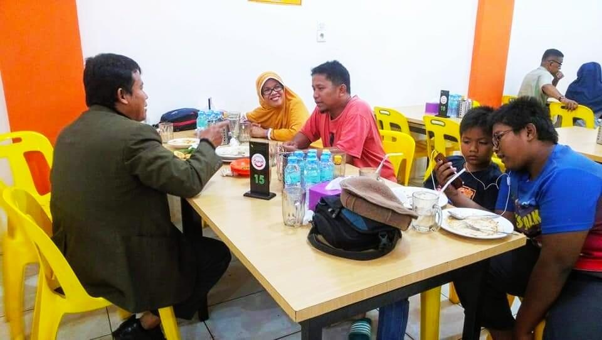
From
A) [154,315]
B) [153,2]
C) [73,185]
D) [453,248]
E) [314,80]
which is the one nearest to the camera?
[453,248]

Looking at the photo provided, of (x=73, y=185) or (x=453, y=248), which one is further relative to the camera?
(x=73, y=185)

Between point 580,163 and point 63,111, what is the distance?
2.85 meters

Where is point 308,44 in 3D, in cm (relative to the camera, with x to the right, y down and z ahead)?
(6, -111, 380)

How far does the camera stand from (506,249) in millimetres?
1234

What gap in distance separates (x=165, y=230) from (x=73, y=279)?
0.33 metres

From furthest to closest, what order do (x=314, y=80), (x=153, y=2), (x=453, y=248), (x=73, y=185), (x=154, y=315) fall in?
(x=153, y=2)
(x=314, y=80)
(x=154, y=315)
(x=73, y=185)
(x=453, y=248)

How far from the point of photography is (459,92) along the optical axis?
4895mm

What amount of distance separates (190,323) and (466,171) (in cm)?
145

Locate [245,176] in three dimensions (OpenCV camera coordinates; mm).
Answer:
(-239, 30, 1844)

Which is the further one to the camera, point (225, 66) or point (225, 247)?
point (225, 66)

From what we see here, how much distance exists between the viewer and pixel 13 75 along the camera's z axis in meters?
2.59

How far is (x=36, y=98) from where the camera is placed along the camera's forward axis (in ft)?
8.81

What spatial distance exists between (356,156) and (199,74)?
1814 mm

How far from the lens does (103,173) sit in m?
1.39

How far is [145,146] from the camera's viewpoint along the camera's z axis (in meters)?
1.39

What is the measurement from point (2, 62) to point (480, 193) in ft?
8.99

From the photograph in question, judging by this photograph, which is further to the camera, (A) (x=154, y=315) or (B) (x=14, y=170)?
(B) (x=14, y=170)

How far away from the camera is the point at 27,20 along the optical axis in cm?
257

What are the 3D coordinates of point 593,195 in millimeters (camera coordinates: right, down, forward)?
(888, 78, 1299)

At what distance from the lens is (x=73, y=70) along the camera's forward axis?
2.78 m

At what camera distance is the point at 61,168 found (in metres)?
1.43

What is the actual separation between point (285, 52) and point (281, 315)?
7.75 feet
